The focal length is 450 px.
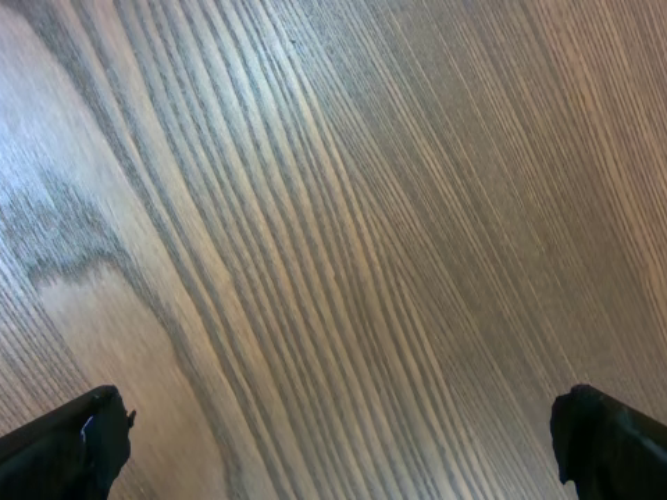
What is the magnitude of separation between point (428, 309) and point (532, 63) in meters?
0.134

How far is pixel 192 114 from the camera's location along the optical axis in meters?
0.204

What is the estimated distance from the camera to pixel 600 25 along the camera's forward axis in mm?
225

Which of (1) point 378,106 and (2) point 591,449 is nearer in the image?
(2) point 591,449

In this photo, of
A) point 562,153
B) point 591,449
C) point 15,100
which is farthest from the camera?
point 562,153

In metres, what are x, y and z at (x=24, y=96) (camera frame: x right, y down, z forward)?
(-0.132, -0.066, 0.196)

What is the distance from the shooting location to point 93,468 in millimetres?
85

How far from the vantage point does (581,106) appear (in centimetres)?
22.6

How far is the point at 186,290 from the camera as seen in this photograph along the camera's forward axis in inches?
8.25

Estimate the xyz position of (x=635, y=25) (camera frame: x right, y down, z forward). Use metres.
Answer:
(0.157, -0.117, 0.227)

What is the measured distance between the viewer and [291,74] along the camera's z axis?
8.19 inches

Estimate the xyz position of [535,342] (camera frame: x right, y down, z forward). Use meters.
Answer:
(0.106, 0.048, 0.232)

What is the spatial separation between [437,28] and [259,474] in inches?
9.15

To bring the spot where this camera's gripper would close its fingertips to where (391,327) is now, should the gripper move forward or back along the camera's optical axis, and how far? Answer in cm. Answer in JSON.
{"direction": "forward", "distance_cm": 12.7}

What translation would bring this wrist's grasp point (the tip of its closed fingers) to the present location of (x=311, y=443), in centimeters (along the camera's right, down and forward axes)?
(-1.3, 6.1, 12.7)

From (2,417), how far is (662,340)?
1.094 ft

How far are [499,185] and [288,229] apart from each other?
4.23 inches

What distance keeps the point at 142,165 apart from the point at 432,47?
5.75 inches

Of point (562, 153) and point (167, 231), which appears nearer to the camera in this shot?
point (167, 231)

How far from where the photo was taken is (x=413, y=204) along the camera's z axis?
219mm

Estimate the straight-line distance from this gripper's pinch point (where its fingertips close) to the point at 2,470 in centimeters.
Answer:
5.8

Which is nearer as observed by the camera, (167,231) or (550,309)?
(167,231)

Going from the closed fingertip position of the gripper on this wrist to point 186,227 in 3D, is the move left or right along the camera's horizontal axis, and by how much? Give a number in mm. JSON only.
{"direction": "left", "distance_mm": 69}

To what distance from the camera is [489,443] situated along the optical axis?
233 mm

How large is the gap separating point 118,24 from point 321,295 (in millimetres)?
150

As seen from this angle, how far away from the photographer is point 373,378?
22.3 centimetres

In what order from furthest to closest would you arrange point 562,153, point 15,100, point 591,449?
1. point 562,153
2. point 15,100
3. point 591,449
